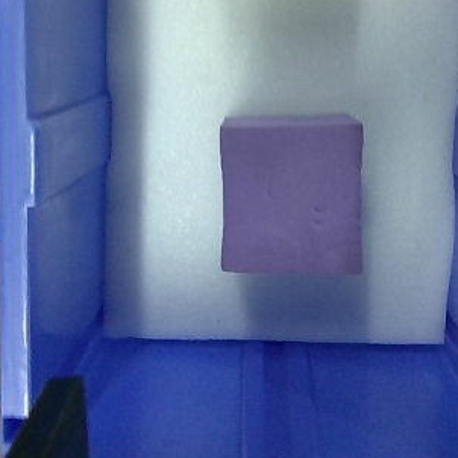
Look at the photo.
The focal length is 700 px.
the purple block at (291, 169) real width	5.5 cm.
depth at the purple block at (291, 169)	28.1 cm.
